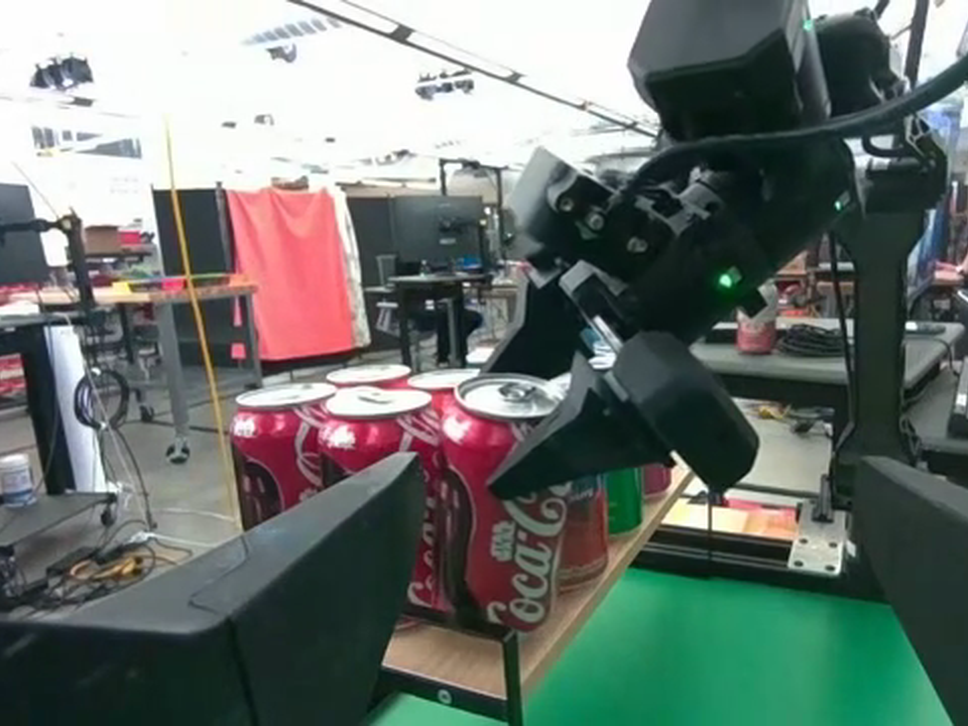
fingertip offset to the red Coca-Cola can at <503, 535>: left: 0.047 meters / down: 0.118 meters / forward: 0.158 meters
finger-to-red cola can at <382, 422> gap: 0.246 meters
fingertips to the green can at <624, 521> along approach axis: 0.289 meters
